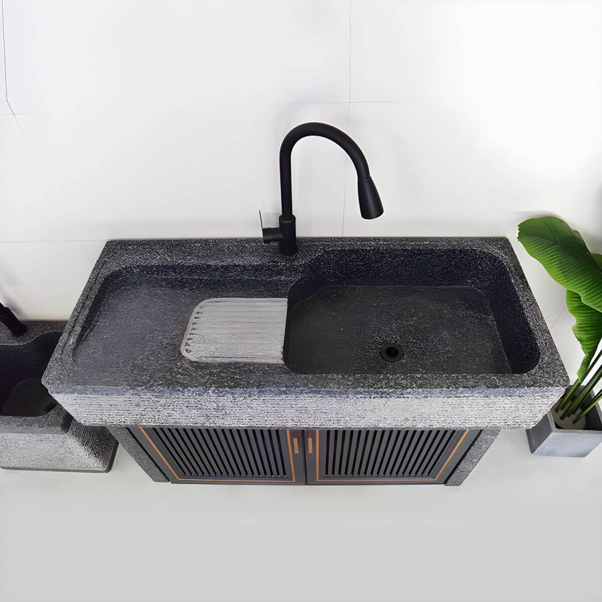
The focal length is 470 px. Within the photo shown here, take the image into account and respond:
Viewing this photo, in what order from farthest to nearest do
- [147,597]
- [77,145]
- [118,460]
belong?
[118,460]
[147,597]
[77,145]

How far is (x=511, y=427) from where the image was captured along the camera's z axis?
1.20 meters

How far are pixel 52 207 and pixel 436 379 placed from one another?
112 centimetres

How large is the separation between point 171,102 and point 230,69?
0.16 metres

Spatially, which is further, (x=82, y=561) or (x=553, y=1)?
(x=82, y=561)

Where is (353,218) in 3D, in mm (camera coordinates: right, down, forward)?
(148, -234, 1321)

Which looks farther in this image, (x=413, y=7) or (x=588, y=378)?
(x=588, y=378)

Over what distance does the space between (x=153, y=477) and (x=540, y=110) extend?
1.62 m

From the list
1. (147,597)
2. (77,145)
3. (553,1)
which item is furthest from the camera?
(147,597)

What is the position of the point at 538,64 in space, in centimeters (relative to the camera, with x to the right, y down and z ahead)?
(53, -53, 104)

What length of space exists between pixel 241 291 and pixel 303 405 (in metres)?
0.43

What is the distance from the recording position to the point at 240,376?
1.08 metres

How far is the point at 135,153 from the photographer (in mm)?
1188

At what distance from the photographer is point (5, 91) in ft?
3.52

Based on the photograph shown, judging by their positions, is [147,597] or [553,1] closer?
[553,1]

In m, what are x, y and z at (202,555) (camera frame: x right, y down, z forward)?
(-0.32, 0.83, 1.53)

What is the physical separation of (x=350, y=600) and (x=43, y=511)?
1087mm

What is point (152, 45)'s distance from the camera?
3.35 feet

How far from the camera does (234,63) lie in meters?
1.04

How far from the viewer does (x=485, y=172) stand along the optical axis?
48.0 inches

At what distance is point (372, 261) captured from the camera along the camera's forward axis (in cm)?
138

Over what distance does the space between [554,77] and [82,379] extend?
1.29 metres

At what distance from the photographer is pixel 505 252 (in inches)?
51.8
